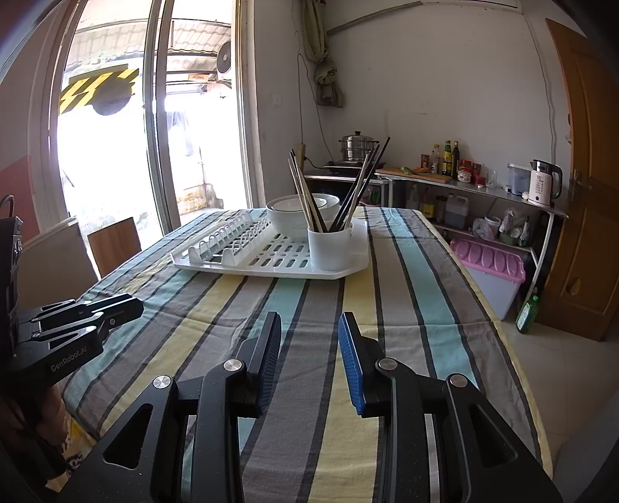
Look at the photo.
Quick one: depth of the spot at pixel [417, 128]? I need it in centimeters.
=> 141.7 cm
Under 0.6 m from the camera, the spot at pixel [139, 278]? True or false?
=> true
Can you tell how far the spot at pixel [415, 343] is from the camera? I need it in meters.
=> 0.234 m
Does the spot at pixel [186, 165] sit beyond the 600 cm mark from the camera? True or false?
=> false
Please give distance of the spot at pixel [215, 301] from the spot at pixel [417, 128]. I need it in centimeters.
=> 176.4 cm
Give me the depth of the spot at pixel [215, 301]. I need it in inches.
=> 12.9 in
